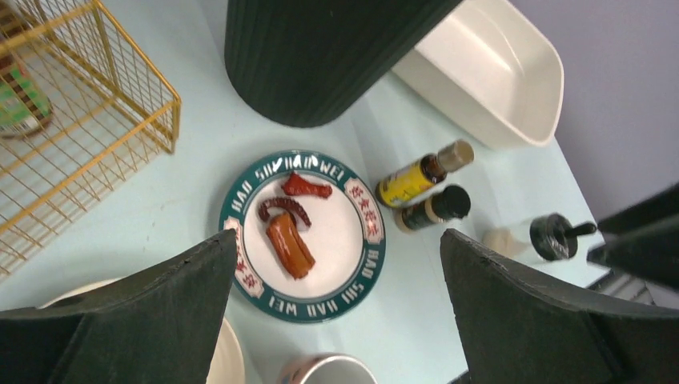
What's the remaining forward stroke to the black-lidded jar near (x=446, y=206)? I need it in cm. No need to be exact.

16

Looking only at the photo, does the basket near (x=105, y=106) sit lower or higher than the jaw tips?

higher

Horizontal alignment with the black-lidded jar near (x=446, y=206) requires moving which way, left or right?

right

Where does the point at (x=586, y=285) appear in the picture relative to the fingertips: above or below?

below

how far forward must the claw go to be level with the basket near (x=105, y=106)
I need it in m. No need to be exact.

0.22

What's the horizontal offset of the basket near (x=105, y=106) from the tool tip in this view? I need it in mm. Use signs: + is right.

-249

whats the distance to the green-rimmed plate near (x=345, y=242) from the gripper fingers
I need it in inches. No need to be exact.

11

